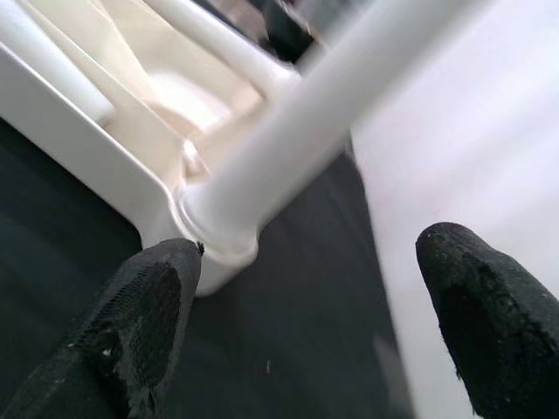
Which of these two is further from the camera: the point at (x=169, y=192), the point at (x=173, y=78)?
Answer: the point at (x=173, y=78)
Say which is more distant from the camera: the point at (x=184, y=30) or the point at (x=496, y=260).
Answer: the point at (x=184, y=30)
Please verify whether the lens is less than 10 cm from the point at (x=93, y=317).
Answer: yep
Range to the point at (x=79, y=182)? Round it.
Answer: 21 cm
